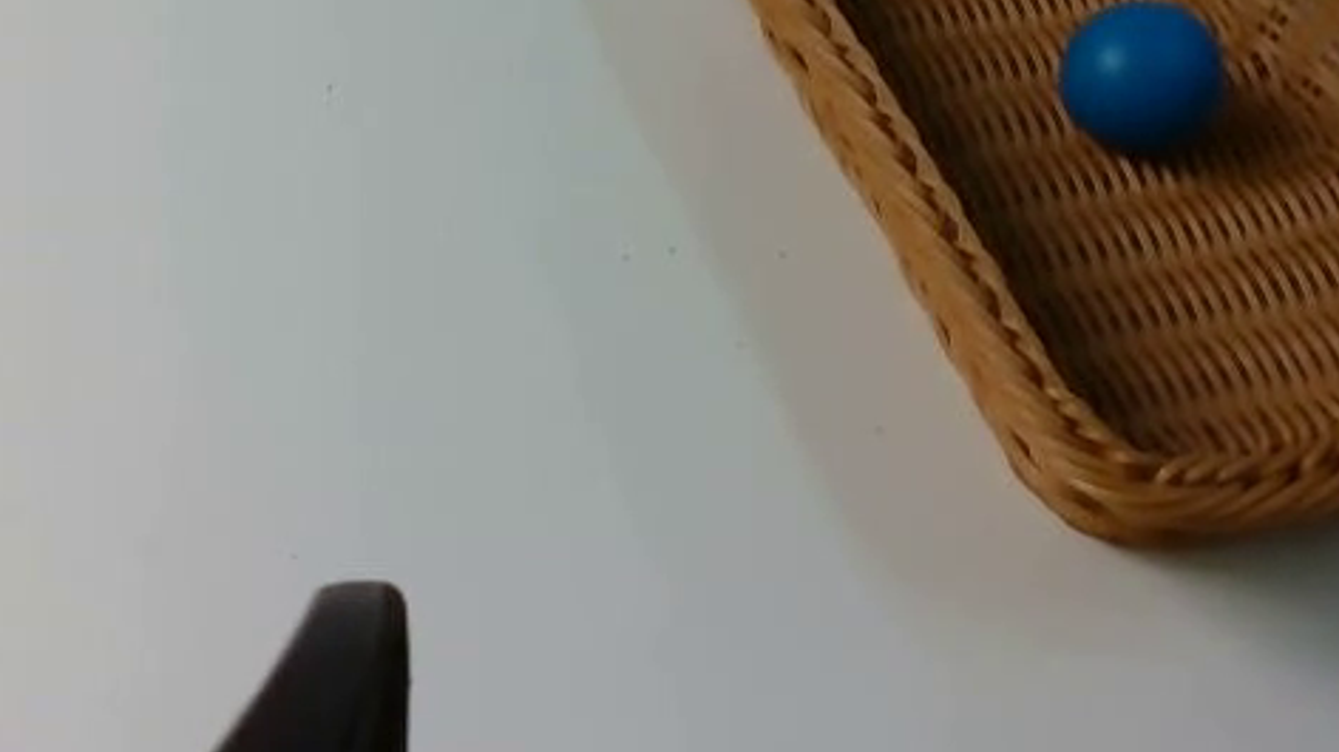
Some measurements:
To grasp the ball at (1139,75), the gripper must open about 1.7 inches.
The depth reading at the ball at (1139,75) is 19.7 inches.
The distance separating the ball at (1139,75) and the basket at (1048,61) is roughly 2.0 inches.
